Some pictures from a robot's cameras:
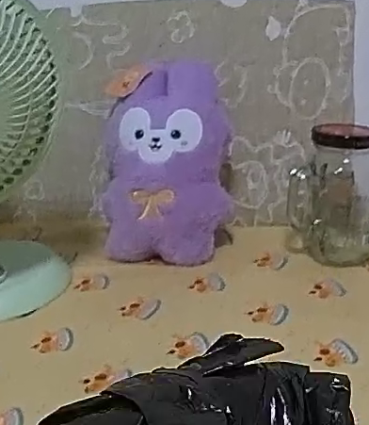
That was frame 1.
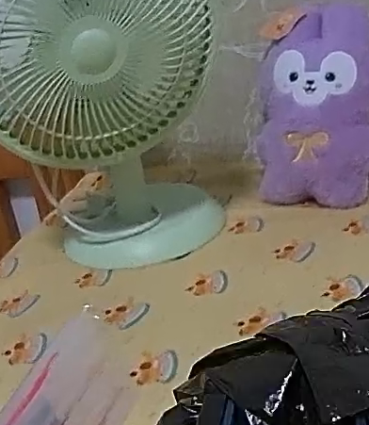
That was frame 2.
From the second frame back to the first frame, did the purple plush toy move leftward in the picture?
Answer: yes
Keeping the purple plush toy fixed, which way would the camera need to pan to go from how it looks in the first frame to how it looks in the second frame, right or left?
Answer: left
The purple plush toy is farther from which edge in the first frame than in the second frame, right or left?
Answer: right
